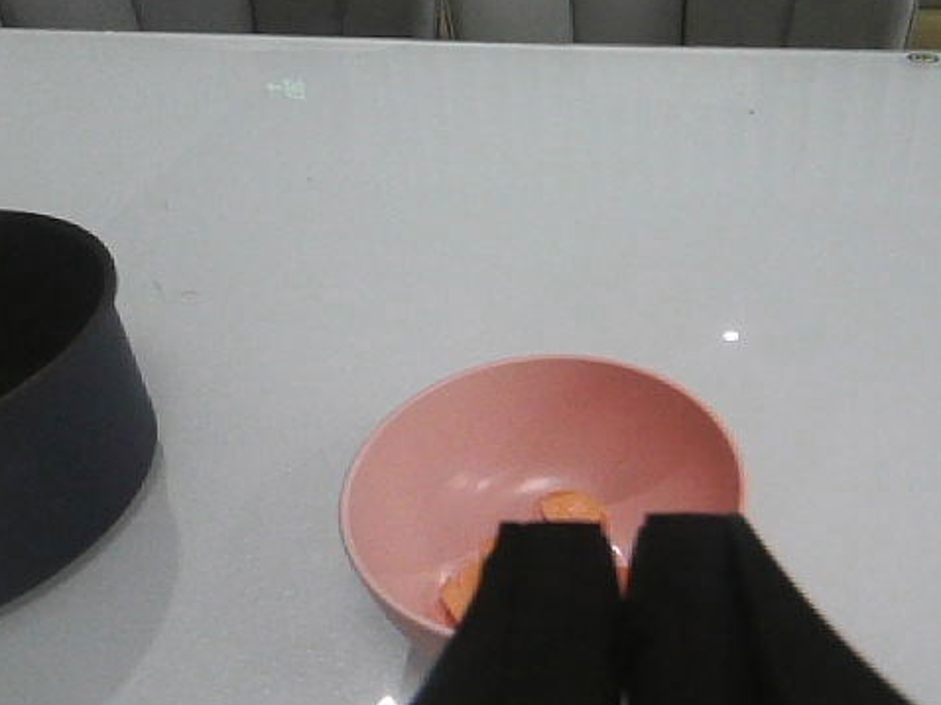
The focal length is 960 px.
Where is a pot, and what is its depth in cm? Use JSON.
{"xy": [36, 412], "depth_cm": 33.5}
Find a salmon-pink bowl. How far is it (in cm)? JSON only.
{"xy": [550, 449], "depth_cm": 39.4}
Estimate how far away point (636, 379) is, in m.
0.382
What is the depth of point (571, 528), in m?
0.109
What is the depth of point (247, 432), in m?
0.439
